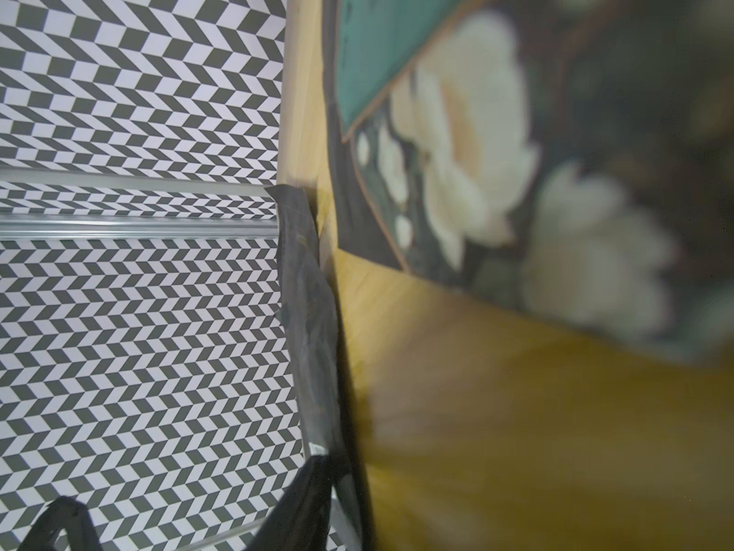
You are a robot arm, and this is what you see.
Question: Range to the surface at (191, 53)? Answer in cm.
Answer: I'd say 36 cm.

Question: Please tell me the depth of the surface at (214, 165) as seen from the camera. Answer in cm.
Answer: The camera is 53 cm from the surface at (214, 165).

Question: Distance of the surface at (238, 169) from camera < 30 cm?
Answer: No

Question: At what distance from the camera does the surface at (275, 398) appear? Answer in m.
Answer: Looks like 0.63 m.

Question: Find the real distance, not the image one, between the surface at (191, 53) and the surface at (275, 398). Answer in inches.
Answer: approx 21 in

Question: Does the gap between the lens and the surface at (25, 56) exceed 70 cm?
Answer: No

